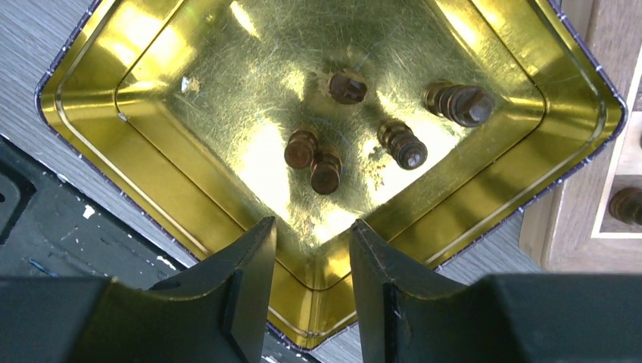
I want to know how far the spot at (596, 181) is from the camera. Give it in centimetres. No need to be exact. Format: JSON
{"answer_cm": 15}
I want to know how far the spot at (104, 215) is from the camera. Give it in centimetres. No need to be exact. Format: JSON
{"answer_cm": 21}
I want to know how far the spot at (626, 148) is from the camera. Give it in centimetres. No need to be exact. Format: JSON
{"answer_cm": 15}
I want to know how far the spot at (129, 111) is from the camera. Give it in centimetres. No need to be exact. Format: JSON
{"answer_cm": 18}
I want to know how far the spot at (191, 289) is from the camera. Give it in centimetres. No need to be exact. Format: JSON
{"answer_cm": 7}
I want to know how far the spot at (450, 103) is from the camera. Give it in centimetres. No need to be exact. Format: JSON
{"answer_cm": 13}
What's the as-the-crow-flies distance from the spot at (626, 148) to the spot at (450, 103)? Give it in centimetres. No need to be exact. Format: JSON
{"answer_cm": 9}
